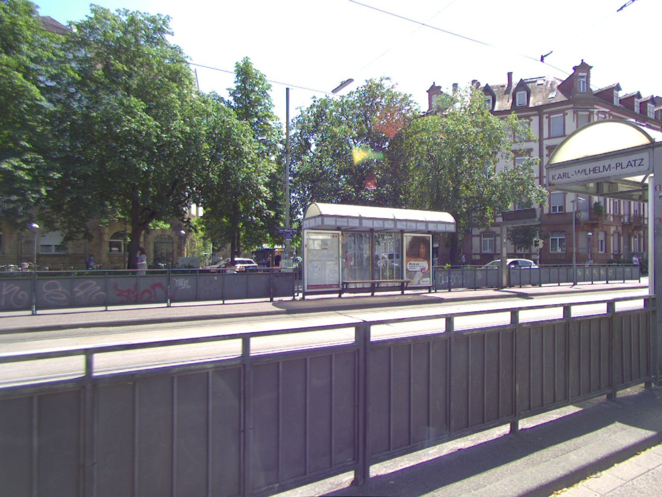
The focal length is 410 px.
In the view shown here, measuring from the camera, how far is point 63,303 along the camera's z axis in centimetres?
999

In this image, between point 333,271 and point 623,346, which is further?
point 333,271

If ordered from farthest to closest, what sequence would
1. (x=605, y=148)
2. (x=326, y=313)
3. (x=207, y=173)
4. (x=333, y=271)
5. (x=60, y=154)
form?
(x=207, y=173), (x=60, y=154), (x=333, y=271), (x=326, y=313), (x=605, y=148)

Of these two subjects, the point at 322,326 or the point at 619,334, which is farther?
the point at 322,326

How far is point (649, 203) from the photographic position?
434 centimetres

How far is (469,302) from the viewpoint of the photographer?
42.9 feet

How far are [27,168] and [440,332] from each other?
56.6 ft

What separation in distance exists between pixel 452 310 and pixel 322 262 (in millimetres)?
4297

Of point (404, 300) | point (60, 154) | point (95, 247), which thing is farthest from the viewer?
point (95, 247)

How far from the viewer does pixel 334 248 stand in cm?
1337

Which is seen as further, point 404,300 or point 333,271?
point 333,271

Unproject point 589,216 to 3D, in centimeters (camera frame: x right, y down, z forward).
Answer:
(2461, -290, 3771)

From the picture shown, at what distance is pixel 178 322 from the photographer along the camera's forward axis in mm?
9369

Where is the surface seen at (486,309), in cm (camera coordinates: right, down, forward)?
(442, 167, 1136)

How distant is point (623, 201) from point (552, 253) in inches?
1443

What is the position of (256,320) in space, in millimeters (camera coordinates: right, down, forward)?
(-1781, 1669, 9846)

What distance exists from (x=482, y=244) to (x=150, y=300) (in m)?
37.7

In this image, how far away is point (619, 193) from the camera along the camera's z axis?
6243 millimetres

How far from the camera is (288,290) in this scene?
1266 centimetres

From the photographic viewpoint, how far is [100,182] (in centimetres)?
1990

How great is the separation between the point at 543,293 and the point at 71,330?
49.8 feet

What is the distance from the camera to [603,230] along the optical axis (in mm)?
39085

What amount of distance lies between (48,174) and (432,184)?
18667 mm
